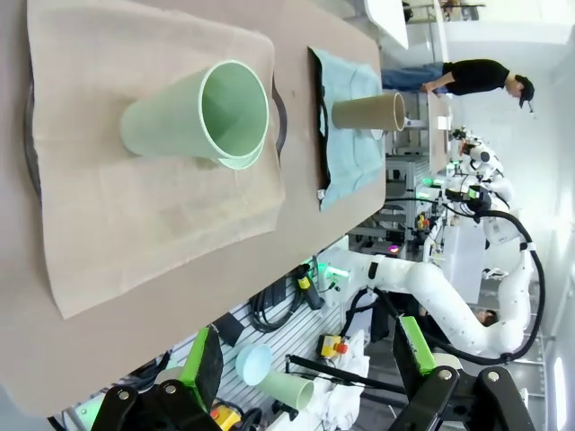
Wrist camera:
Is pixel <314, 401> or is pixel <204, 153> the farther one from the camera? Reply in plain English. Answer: Probably pixel <314, 401>.
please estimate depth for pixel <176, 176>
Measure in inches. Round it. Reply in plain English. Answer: Estimated at 16in.
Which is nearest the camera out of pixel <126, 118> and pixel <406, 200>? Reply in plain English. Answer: Should be pixel <126, 118>.
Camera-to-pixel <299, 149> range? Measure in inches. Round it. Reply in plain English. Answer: It's about 26in away.
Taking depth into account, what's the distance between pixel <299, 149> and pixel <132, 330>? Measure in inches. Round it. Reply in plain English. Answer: Straight line: 18in.
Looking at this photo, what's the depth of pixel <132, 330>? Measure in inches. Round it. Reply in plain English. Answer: About 15in from the camera.
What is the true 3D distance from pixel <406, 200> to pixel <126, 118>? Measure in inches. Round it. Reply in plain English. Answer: It comes to 87in.
